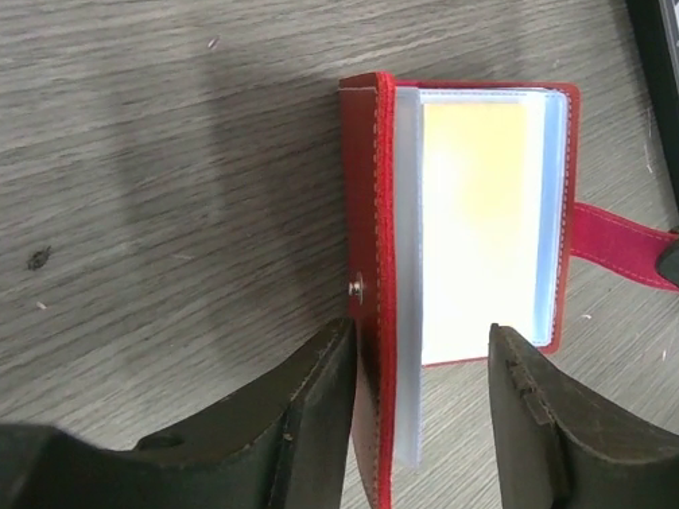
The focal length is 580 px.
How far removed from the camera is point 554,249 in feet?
0.641

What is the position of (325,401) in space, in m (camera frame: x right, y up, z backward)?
(-0.002, -0.026, -0.104)

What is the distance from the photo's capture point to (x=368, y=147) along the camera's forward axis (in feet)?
0.442

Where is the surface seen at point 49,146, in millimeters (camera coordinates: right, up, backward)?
(-65, 25, -144)

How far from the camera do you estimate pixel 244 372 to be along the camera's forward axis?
0.606 ft

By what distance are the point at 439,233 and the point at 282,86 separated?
0.068 meters

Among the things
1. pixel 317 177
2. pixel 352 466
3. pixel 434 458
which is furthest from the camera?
pixel 434 458

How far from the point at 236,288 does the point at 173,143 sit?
1.77 inches

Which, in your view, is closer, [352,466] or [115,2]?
[115,2]

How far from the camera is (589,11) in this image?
0.252 metres

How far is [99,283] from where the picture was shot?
15.6 cm

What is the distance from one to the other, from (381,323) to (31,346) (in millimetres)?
84

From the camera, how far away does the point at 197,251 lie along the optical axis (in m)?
0.169

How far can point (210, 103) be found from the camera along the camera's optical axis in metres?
0.163

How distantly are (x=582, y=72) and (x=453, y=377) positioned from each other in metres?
0.153

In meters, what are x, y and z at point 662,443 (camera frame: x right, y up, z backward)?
(0.041, -0.024, -0.069)

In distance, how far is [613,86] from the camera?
275mm

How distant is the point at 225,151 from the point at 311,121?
0.029 metres

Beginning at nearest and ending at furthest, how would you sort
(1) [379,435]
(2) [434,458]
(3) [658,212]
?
(1) [379,435]
(2) [434,458]
(3) [658,212]

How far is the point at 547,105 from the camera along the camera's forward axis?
0.186 meters

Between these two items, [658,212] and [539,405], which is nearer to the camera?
[539,405]

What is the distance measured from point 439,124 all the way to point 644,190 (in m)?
0.195

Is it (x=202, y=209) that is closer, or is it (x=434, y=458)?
(x=202, y=209)
